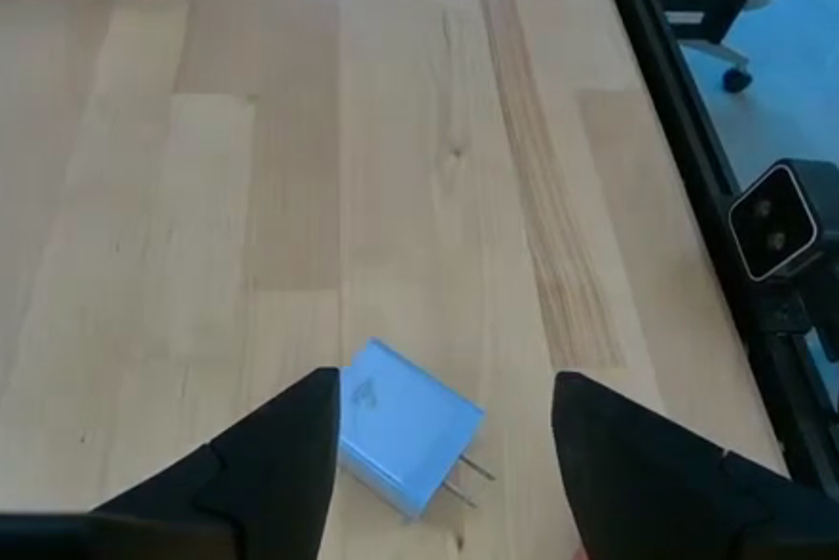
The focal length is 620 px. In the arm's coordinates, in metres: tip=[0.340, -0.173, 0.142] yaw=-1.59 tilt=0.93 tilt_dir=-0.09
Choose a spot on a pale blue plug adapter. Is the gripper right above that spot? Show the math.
Pale blue plug adapter: pixel (409, 428)
Going straight down, the gripper lands at: (381, 553)
Offset right in the image: about 0.008 m
Offset up in the image: about 0.039 m
Image right, in the arm's axes = (cos(yaw), sin(yaw)) = (cos(-1.59), sin(-1.59)) = (-0.019, -1.000)
Image up, in the arm's axes = (-sin(yaw), cos(yaw)) = (1.000, -0.019)
Move = offset right * image right + offset up * image up = 0.008 * (-0.019, -1.000) + 0.039 * (1.000, -0.019) = (0.039, -0.009) m
Goal = tip + move = (0.340, -0.173) + (0.039, -0.009) = (0.379, -0.182) m
Length of the move = sqrt(0.039^2 + (-0.009)^2) = 0.040 m
Lined up (within 0.02 m)? 0.040 >= 0.02, so no
